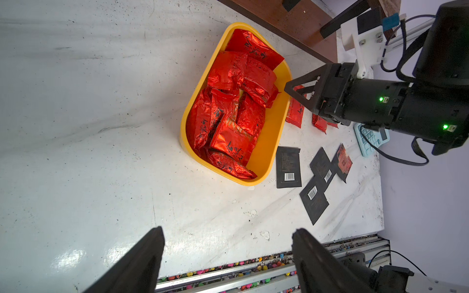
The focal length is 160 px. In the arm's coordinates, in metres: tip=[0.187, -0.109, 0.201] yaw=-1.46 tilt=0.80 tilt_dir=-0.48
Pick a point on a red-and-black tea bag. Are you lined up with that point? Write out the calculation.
Red-and-black tea bag: pixel (225, 77)
Going straight down, the gripper lands at: (169, 198)
Error right in the picture ≈ 0.065 m
Error up in the picture ≈ 0.178 m
Picture right, in the arm's axes = (cos(yaw), sin(yaw)) = (cos(-1.46), sin(-1.46)) = (0.111, -0.994)
Picture up, in the arm's axes = (-sin(yaw), cos(yaw)) = (0.994, 0.111)
Move = error right × picture right + error up × picture up = 0.065 × (0.111, -0.994) + 0.178 × (0.994, 0.111) = (0.184, -0.045) m
New position = tip + move = (0.187, -0.109) + (0.184, -0.045) = (0.371, -0.154) m
Length of the move = √(0.184² + (-0.045)²) = 0.189 m
Lined up (within 0.02 m)? 0.189 ≥ 0.02, so no
